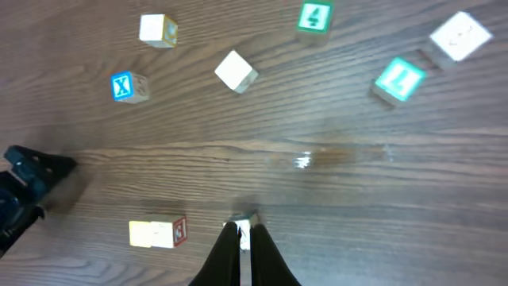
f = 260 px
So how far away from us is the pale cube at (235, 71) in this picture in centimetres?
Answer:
~26.8 centimetres
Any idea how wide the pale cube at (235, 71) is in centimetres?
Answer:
~3.8 centimetres
